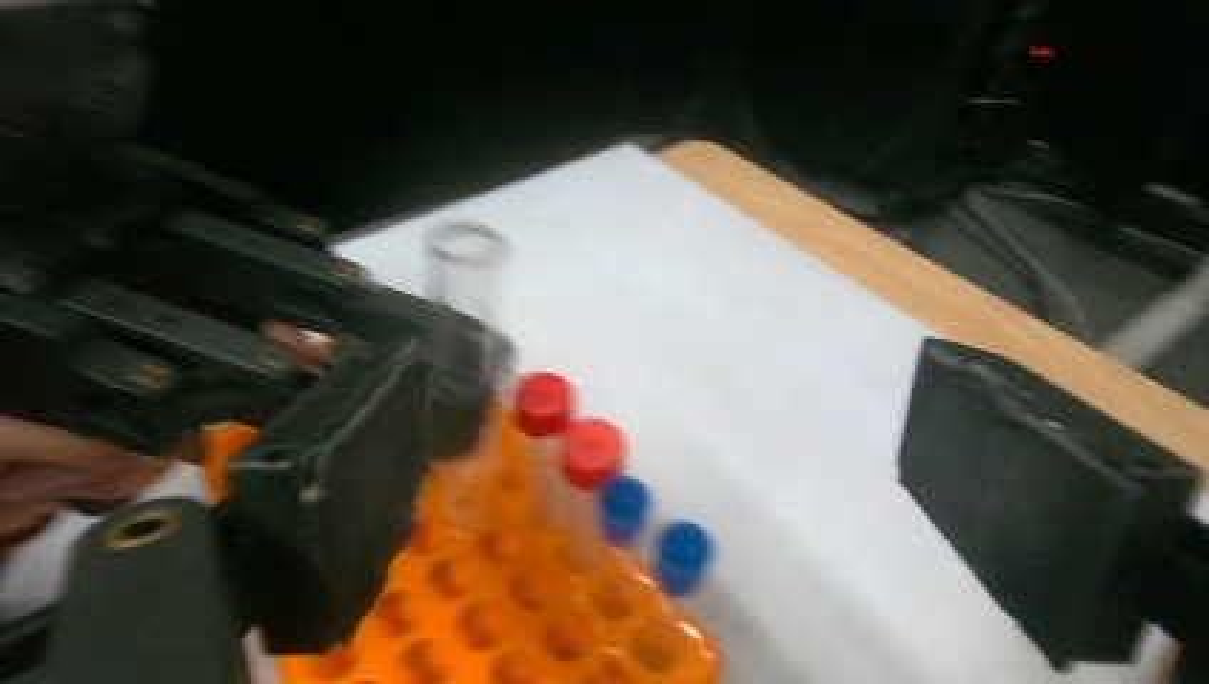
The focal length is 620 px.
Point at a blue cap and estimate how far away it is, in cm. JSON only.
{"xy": [685, 548], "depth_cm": 17.0}
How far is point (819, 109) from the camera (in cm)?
143.3
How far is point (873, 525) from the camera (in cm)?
30.3
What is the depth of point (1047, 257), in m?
1.518
